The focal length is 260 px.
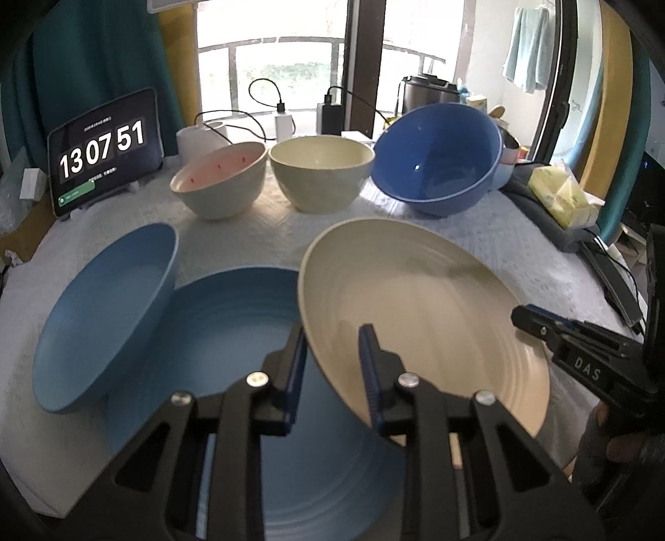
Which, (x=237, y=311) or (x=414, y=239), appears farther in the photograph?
(x=414, y=239)

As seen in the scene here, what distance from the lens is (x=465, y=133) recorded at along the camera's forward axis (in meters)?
0.26

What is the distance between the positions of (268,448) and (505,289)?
0.22 m

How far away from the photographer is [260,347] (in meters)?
0.17

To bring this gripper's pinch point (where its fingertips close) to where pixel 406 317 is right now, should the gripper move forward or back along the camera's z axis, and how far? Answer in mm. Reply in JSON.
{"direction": "forward", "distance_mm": 38}

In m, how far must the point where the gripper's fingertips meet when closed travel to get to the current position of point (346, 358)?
0.02

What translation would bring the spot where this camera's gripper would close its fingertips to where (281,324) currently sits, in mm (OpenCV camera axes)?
(-36, 6, 49)

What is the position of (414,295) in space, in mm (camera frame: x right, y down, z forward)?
(63, 20, 184)

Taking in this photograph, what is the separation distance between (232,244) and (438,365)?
0.698 ft

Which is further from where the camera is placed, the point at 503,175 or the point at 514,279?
the point at 503,175

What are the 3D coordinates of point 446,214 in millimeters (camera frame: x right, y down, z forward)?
(132, -62, 264)

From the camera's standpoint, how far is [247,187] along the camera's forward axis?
9.33 inches

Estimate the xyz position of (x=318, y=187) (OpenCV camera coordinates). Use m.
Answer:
(-0.012, -0.080, 0.242)

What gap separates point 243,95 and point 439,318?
6.678 feet

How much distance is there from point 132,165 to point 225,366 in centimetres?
39.4

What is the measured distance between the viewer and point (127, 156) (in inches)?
11.85

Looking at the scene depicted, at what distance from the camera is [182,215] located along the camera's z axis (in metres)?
0.28

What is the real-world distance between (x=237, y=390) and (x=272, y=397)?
0.01 m

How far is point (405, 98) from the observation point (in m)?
0.29

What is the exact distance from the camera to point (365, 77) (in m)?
0.45

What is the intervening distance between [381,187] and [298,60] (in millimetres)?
1857

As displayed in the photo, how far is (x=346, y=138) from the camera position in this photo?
0.984 ft

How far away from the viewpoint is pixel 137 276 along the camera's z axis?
0.19 m

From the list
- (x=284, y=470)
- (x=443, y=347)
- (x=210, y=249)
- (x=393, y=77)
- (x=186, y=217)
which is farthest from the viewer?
(x=393, y=77)

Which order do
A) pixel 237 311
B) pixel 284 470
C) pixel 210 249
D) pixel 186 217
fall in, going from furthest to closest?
pixel 186 217 → pixel 210 249 → pixel 237 311 → pixel 284 470

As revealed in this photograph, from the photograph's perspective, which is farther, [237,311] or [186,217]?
[186,217]

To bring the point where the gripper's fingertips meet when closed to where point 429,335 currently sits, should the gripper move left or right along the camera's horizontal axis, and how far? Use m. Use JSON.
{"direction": "right", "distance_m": 0.069}
